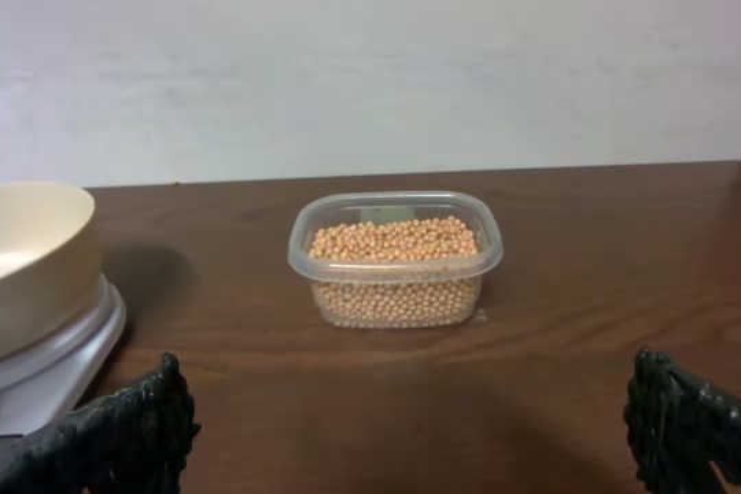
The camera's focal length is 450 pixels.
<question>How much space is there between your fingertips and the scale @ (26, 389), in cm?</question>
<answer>30 centimetres</answer>
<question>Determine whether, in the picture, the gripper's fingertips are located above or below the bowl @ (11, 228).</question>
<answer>below</answer>
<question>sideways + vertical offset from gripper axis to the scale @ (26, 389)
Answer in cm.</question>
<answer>24 centimetres to the left and 13 centimetres down</answer>
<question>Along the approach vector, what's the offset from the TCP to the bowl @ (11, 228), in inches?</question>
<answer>10 inches</answer>
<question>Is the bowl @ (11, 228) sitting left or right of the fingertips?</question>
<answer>left</answer>
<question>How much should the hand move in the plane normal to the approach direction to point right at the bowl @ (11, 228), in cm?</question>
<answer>31 centimetres to the left and 6 centimetres down</answer>
